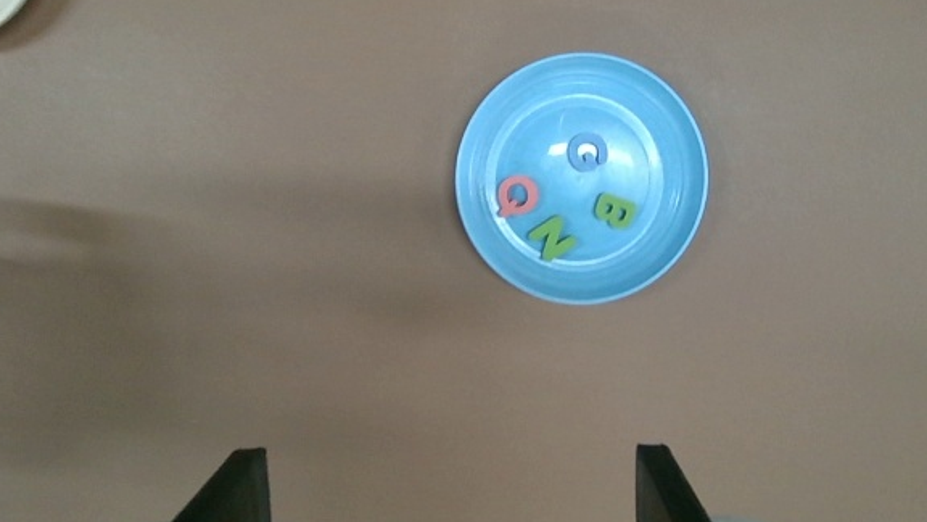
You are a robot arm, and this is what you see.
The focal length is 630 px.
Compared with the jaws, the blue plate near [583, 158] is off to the right.
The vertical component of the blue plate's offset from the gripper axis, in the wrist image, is 8 cm up.
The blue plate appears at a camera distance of 51 cm.
